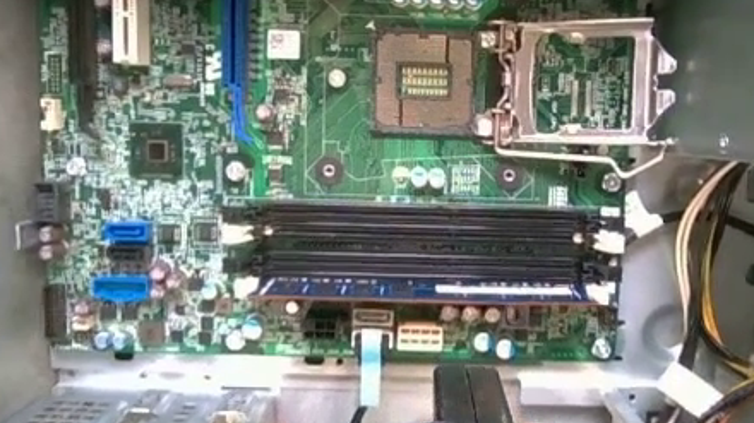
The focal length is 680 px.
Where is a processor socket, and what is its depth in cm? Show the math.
Pixel: (427, 86)
Edges: (423, 134), (426, 33)
Size in the image = √((426 − 423)² + (134 − 33)²) = 101 px
Real size ≈ 4.1 cm
Distance from the camera = focal length × real size ÷ size in the image = 680 × 4.1 ÷ 101 = 27.6 cm
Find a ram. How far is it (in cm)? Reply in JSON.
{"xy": [427, 290], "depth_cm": 27.2}
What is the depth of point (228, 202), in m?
0.284
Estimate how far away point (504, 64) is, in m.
0.274
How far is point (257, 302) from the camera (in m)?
0.289
